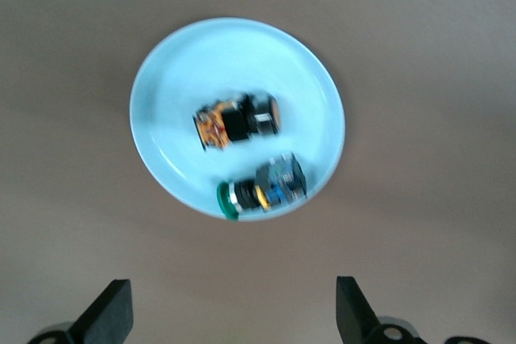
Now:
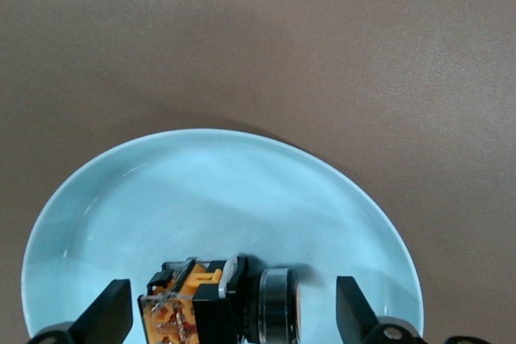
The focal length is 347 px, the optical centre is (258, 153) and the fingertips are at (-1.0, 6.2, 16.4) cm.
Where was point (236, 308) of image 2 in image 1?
[243, 116]
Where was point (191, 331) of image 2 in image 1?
[222, 131]
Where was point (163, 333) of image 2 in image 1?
[208, 134]
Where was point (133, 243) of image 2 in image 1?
[183, 97]
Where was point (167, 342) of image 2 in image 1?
[211, 139]
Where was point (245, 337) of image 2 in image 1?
[250, 131]
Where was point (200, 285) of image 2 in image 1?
[223, 107]
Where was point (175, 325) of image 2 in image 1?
[213, 129]
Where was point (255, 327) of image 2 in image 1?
[254, 124]
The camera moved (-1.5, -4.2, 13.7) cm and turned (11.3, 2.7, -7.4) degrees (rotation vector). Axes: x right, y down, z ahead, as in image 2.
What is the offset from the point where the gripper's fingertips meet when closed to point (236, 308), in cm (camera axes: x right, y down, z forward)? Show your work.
Same point in image 1: (243, 116)
Lens distortion: small
Without the rotation = (243, 116) rotated by (-11.3, -2.7, 7.4) degrees = (227, 182)
Disparity in y = 182 - 308 = -126 px
Pixels from centre = 182 - 153 = 29 px
Depth = (focal length * move down - pixels from centre * move ahead) / disparity = (347 * (-4.2) - 29 * 13.7) / (-126) = (-1457.4 - 397.3) / (-126) = -1854.7 / (-126) = 14.7 cm
Right of the camera = (x - centre x) * depth / focal length = (236 - 258) * 14.7 / 347 = -0.9 cm
Down from the camera = (y - centre y) * depth / focal length = (308 - 153) * 14.7 / 347 = 6.6 cm
From the fingertips = (right, down, depth) - fingertips = (-0.9, 6.6, 14.7) - (-1.0, 6.2, 16.4) = (0.1, 0.4, -1.7) cm
Would closing now pinch that exact spot? yes
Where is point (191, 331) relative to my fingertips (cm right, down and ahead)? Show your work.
Same point in image 1: (222, 131)
Lens distortion: small
Without the rotation = (222, 131) rotated by (-11.3, -2.7, 7.4) degrees = (204, 194)
Disparity in y = 194 - 331 = -137 px
Pixels from centre = 194 - 153 = 41 px
Depth = (focal length * move down - pixels from centre * move ahead) / disparity = (347 * (-4.2) - 41 * 13.7) / (-137) = (-1457.4 - 561.7) / (-137) = -2019.1 / (-137) = 14.7 cm
Right of the camera = (x - centre x) * depth / focal length = (191 - 258) * 14.7 / 347 = -2.8 cm
Down from the camera = (y - centre y) * depth / focal length = (331 - 153) * 14.7 / 347 = 7.5 cm
From the fingertips = (right, down, depth) - fingertips = (-2.8, 7.5, 14.7) - (-1.0, 6.2, 16.4) = (-1.8, 1.3, -1.7) cm
Would closing now pinch that exact spot? maybe
